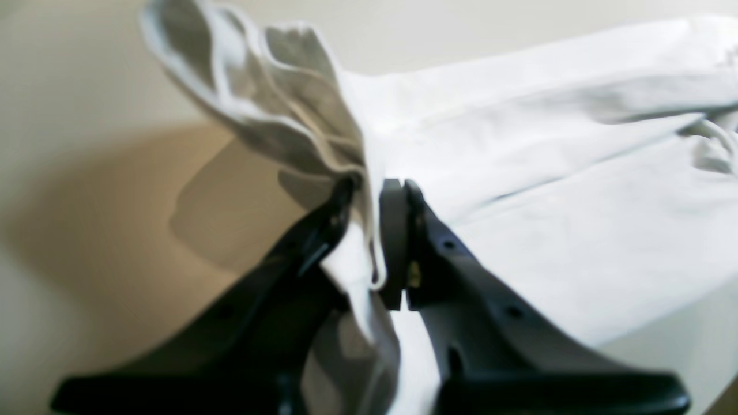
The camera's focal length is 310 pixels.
<question>What distance is the surface at (467, 227) from the camera at?</question>
<answer>About 20.1cm.</answer>
<question>How far is the surface at (599, 142) from me, looking through this camera?</question>
<answer>About 22.5cm.</answer>
<question>What's the depth of the surface at (138, 43) in this frame?</question>
<answer>About 21.8cm.</answer>
<question>What's the distance from my viewpoint to the surface at (119, 131)?</question>
<answer>About 20.6cm.</answer>
<question>Not the pixel distance, the real one: how far is the surface at (599, 142) from the surface at (143, 76)?</question>
<answer>About 32.5cm.</answer>
<question>Find the distance between the surface at (693, 82) and the surface at (118, 231).</question>
<answer>About 41.9cm.</answer>
<question>Looking at this photo, what's the depth of the surface at (118, 231)?</question>
<answer>About 19.4cm.</answer>
